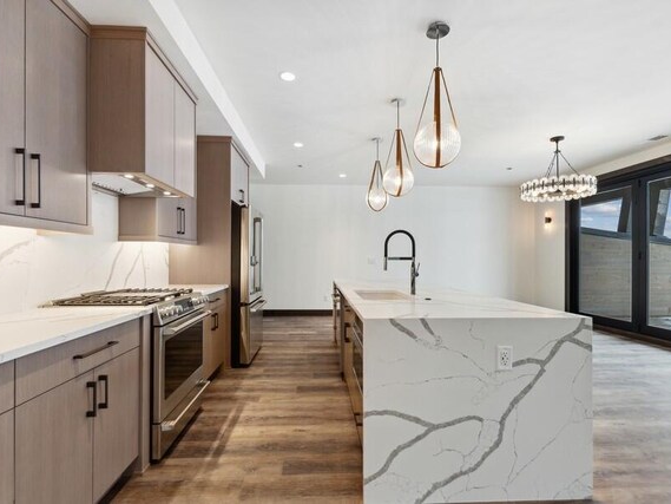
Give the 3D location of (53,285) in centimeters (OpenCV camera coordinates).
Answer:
(-169, 20, 210)

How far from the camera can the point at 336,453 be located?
2110mm

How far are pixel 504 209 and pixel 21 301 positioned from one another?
7545 mm

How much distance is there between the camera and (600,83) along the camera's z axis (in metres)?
2.98

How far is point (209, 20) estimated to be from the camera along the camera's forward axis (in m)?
2.16

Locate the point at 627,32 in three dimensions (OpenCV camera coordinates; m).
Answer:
(1.87, -1.41, 2.31)

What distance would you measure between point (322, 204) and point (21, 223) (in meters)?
5.69

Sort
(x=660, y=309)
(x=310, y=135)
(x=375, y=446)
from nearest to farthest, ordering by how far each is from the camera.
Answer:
1. (x=375, y=446)
2. (x=310, y=135)
3. (x=660, y=309)

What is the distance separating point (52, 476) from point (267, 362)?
267 centimetres

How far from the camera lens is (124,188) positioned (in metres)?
2.43

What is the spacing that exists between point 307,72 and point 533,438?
278 centimetres

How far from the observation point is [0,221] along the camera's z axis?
1382 millimetres

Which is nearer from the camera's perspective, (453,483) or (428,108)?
(453,483)

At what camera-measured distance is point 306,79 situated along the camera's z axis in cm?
289

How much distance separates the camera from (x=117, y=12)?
181cm

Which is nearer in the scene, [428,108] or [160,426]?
[160,426]

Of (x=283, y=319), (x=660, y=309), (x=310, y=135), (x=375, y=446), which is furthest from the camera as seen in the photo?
(x=283, y=319)

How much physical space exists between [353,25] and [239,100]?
4.76 feet

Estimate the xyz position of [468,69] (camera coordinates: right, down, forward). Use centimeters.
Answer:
(102, -140, 274)

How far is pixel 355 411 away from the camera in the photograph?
231 cm

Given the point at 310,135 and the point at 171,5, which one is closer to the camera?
the point at 171,5

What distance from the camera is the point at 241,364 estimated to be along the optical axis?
146 inches

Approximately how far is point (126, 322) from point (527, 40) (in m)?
2.98
